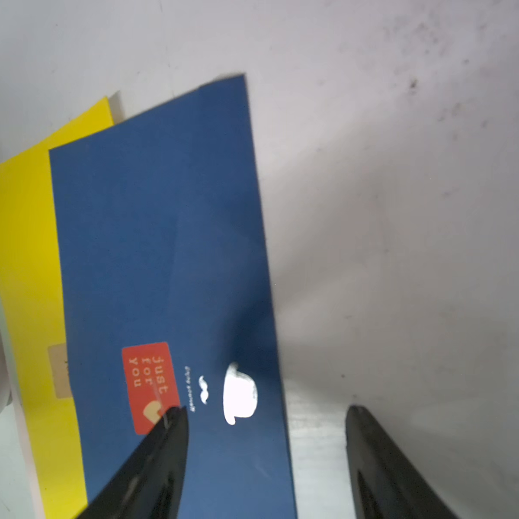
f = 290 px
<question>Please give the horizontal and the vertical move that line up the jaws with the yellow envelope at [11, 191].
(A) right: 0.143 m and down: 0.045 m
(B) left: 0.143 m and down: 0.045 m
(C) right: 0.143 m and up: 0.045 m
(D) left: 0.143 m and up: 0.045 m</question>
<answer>D</answer>
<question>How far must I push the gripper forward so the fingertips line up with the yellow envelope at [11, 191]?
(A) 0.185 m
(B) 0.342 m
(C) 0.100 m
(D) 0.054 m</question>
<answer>C</answer>
